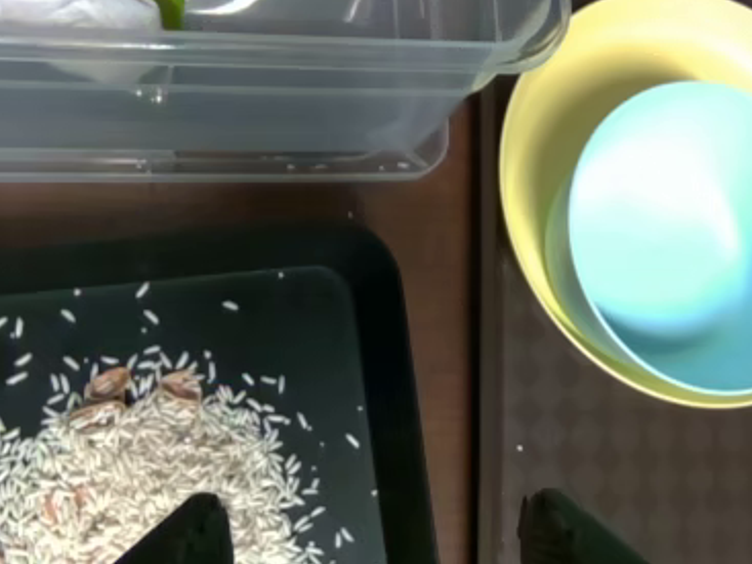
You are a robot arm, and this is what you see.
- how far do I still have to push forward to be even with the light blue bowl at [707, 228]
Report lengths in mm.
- 211 mm
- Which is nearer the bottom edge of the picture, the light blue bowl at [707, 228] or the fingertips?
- the fingertips
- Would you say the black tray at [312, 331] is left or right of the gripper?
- left
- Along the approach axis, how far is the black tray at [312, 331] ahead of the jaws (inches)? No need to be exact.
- 6 in
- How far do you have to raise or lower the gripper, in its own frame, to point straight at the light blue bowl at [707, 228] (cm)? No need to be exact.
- 3 cm down
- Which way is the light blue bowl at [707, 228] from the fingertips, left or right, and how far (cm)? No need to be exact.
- 15 cm right
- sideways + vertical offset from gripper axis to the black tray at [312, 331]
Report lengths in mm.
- 22 mm left; 57 mm down
